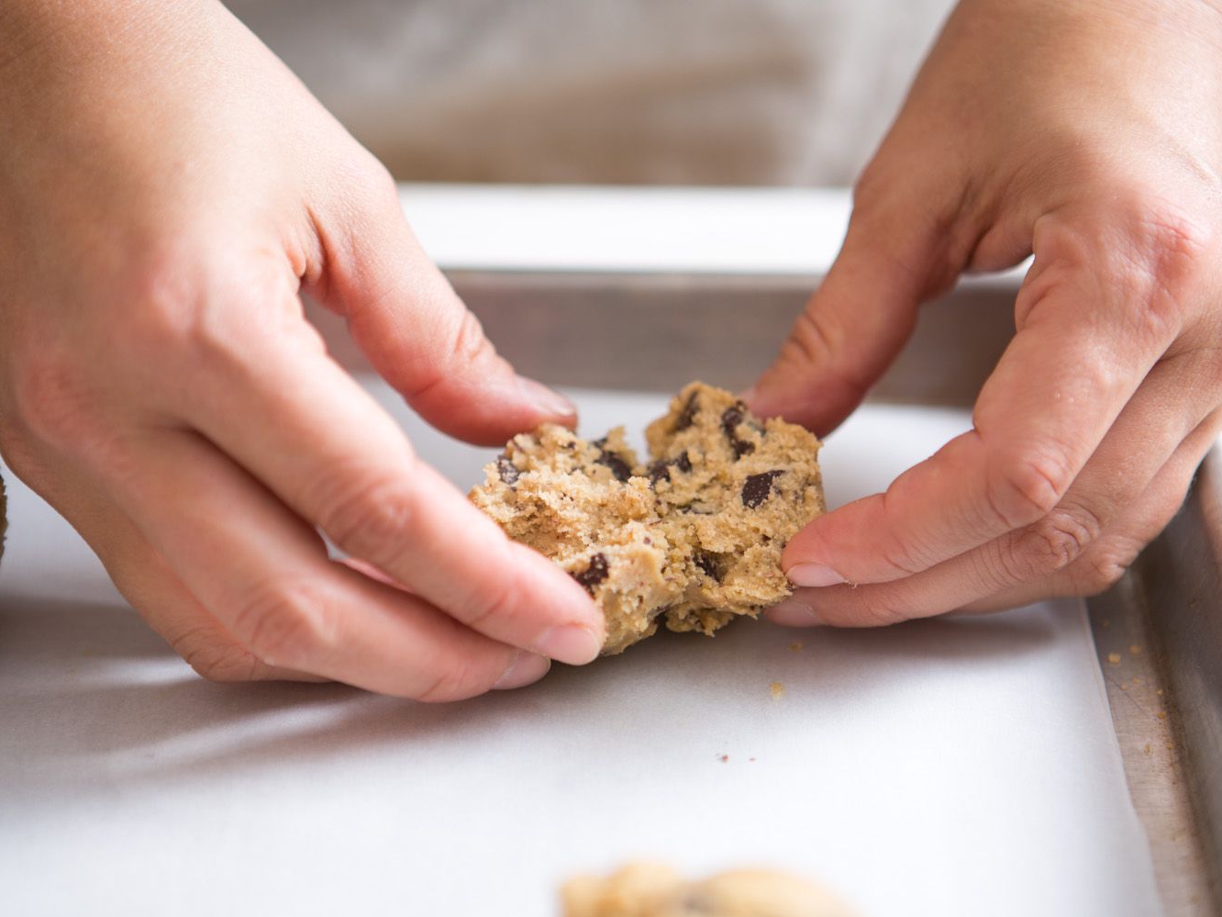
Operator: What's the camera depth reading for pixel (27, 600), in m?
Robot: 0.318
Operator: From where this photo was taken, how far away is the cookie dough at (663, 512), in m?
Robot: 0.300
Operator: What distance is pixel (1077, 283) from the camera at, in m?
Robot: 0.267
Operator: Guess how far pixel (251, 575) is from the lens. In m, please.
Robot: 0.257
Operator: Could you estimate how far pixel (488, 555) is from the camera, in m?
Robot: 0.259
